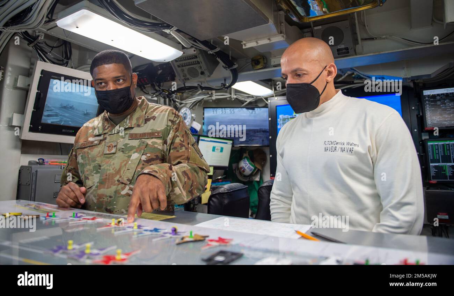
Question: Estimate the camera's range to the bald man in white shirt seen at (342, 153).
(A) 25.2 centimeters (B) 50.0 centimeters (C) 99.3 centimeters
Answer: (C) 99.3 centimeters

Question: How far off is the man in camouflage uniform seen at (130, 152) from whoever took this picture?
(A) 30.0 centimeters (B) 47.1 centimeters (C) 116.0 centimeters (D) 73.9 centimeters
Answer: (C) 116.0 centimeters

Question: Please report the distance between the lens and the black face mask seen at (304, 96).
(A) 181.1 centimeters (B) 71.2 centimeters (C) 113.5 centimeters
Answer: (C) 113.5 centimeters

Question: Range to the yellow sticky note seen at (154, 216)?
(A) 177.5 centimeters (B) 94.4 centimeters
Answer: (B) 94.4 centimeters

